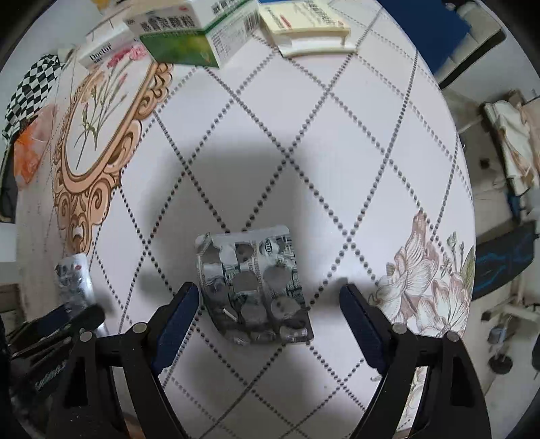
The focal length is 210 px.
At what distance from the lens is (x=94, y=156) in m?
0.21

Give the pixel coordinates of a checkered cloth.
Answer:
(30, 88)

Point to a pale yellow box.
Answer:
(303, 26)

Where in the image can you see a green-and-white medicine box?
[189, 40]

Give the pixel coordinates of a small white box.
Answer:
(101, 54)
